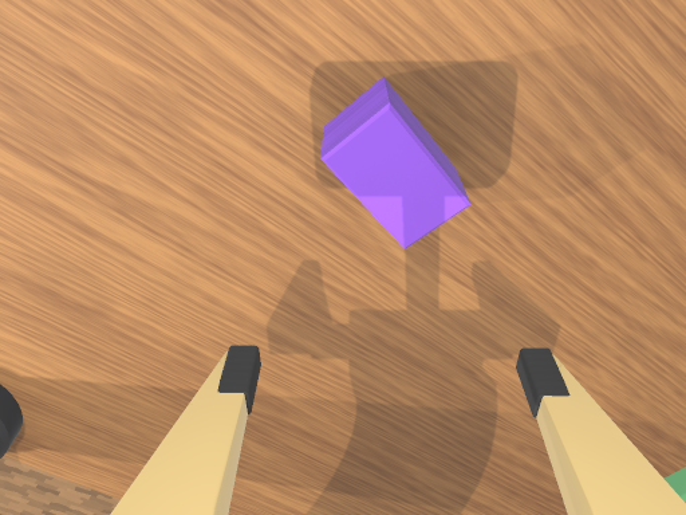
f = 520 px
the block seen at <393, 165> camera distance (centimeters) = 20.6
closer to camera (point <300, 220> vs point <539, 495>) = point <300, 220>
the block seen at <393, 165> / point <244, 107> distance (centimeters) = 7.7
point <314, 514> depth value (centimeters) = 41.7
